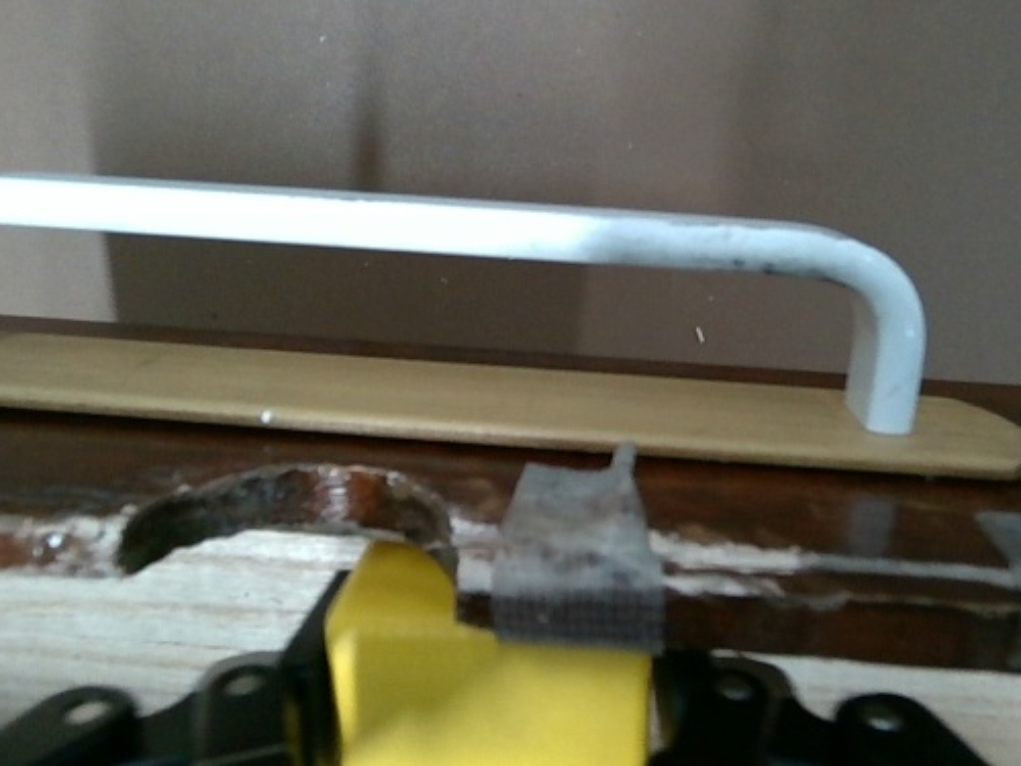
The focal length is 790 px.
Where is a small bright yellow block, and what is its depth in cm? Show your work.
Pixel: (466, 722)
Endpoints: (333, 679), (648, 679)
Size in the image = 648 − 333 = 315 px
Actual size ≈ 4.8 cm
Depth = focal length × actual size / size in the image = 790 × 4.8 / 315 = 12.0 cm
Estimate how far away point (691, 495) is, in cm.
10.8
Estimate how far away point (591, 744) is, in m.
0.122
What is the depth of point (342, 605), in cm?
12.3
